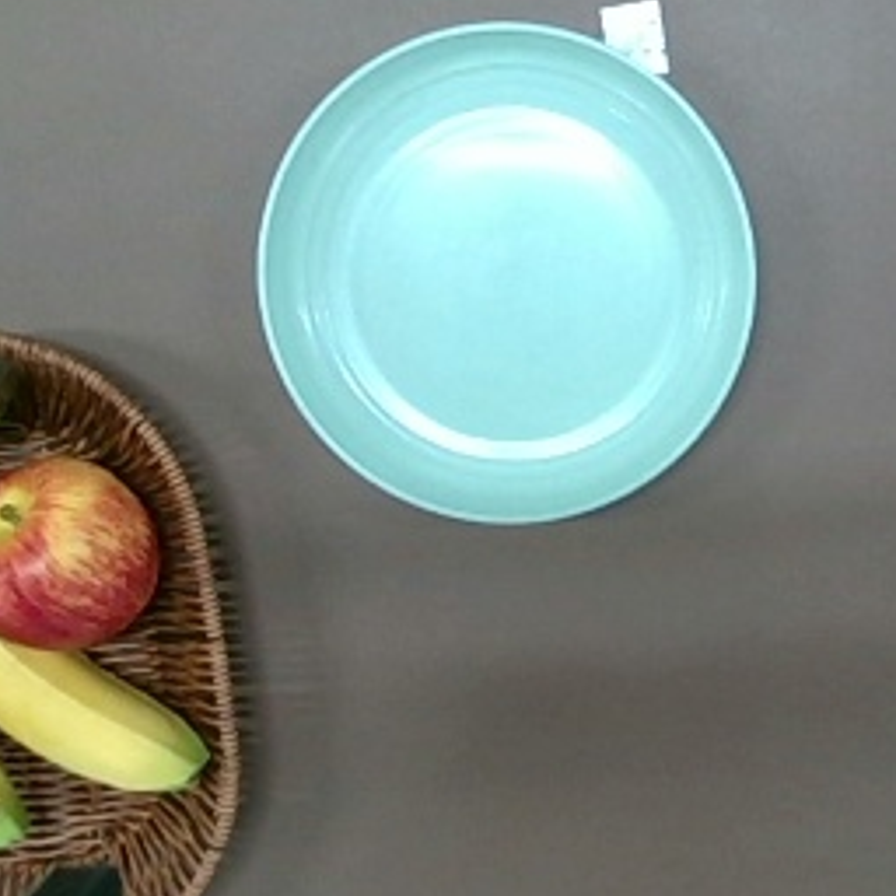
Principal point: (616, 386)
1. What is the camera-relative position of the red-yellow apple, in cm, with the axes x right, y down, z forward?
(-21.1, 6.1, 51.2)
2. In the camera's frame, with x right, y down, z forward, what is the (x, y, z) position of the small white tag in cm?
(0.6, -14.4, 54.8)
